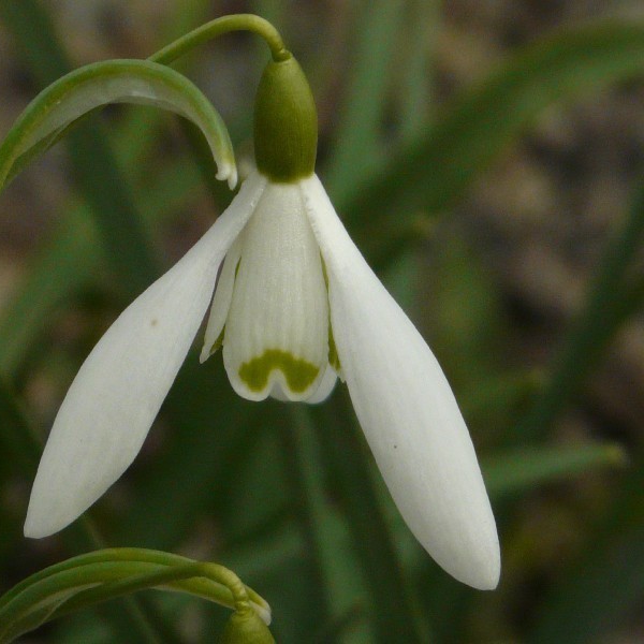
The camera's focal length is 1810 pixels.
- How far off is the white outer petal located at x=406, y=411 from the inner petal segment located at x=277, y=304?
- approximately 0.9 centimeters
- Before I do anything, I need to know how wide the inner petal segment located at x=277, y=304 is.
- approximately 0.5 centimeters
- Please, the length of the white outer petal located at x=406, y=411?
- approximately 2.1 centimeters
